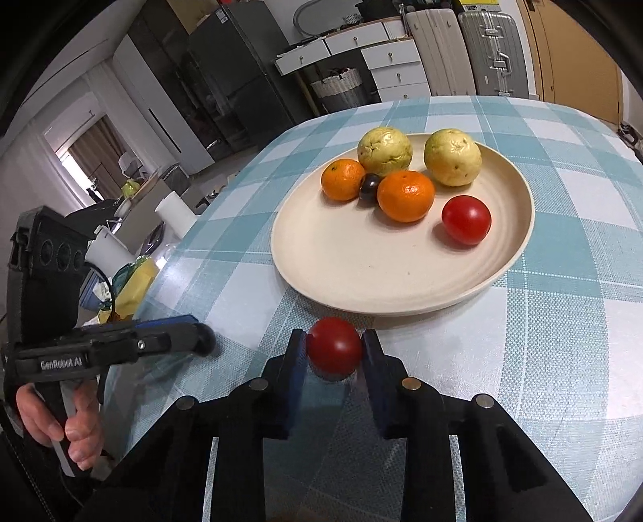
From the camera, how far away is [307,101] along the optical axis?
1642 mm

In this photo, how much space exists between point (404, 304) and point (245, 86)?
2.193 meters

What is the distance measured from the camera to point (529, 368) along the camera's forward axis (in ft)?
0.295

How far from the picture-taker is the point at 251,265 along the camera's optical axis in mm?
224

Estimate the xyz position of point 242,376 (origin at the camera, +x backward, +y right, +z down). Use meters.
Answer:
(-0.159, -0.064, 0.071)

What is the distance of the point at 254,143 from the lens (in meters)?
2.177

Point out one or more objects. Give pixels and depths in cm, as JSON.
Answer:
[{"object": "cream plate", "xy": [362, 277], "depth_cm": 16.3}, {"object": "dark plum", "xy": [370, 187], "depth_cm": 18.6}, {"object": "red tomato", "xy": [466, 220], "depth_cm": 12.7}]

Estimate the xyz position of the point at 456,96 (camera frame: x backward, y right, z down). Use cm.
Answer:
(-32.1, 23.0, -33.5)

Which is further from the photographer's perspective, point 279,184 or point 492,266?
point 279,184

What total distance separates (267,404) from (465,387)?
9.3 centimetres

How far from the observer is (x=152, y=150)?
231.9 cm

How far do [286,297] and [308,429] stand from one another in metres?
0.097

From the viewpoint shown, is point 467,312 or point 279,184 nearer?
point 467,312

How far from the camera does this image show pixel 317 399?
0.130 metres

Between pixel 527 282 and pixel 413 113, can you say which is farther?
pixel 413 113

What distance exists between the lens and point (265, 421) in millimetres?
66

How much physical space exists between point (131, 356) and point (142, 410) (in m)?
0.099

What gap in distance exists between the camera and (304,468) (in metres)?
0.104
